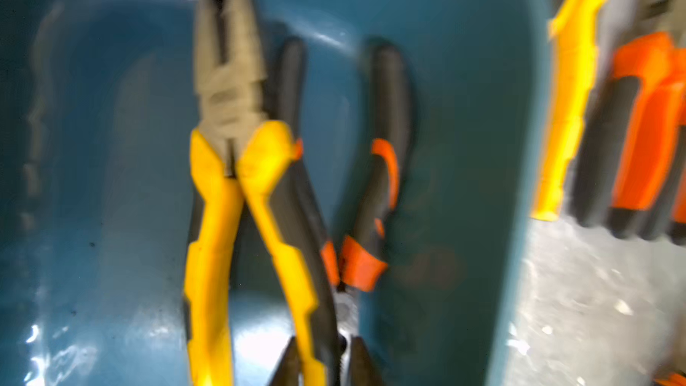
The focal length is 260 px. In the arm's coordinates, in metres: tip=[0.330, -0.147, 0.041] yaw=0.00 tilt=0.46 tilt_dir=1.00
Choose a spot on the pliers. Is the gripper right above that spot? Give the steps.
Pliers: pixel (208, 230)
Where the gripper would land: (323, 350)
Error right in the image ≈ -0.039 m
Error up in the image ≈ 0.043 m
Image right, in the arm's axes = (cos(yaw), sin(yaw)) = (cos(0.00), sin(0.00)) = (1.000, 0.000)
Image up, in the arm's axes = (-sin(yaw), cos(yaw)) = (0.000, 1.000)
Move = error right × image right + error up × image up = -0.039 × (1.000, 0.000) + 0.043 × (0.000, 1.000) = (-0.039, 0.043) m
Target = tip + move = (0.330, -0.147) + (-0.039, 0.043) = (0.291, -0.104) m
Distance to move = √((-0.039)² + 0.043²) = 0.058 m
Lined up (within 0.02 m)? 0.058 ≥ 0.02, so no
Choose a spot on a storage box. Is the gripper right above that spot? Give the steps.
Storage box: pixel (93, 222)
Where the gripper would land: (323, 350)
Error right in the image ≈ -0.084 m
Error up in the image ≈ 0.044 m
Image right, in the arm's axes = (cos(yaw), sin(yaw)) = (cos(0.00), sin(0.00)) = (1.000, 0.000)
Image up, in the arm's axes = (-sin(yaw), cos(yaw)) = (0.000, 1.000)
Move = error right × image right + error up × image up = -0.084 × (1.000, 0.000) + 0.044 × (0.000, 1.000) = (-0.084, 0.044) m
Target = tip + move = (0.330, -0.147) + (-0.084, 0.044) = (0.246, -0.103) m
Distance to move = √((-0.084)² + 0.044²) = 0.095 m
Lined up (within 0.02 m)? 0.095 ≥ 0.02, so no
